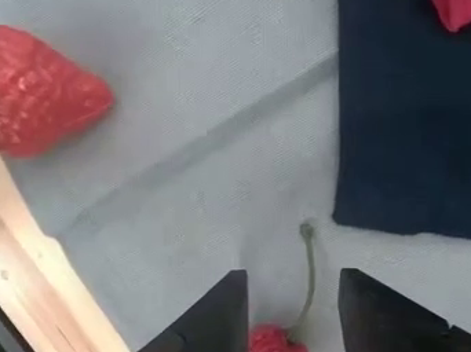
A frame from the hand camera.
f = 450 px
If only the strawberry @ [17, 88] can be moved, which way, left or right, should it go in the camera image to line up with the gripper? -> Right.
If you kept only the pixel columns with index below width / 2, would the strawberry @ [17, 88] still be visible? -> Yes.
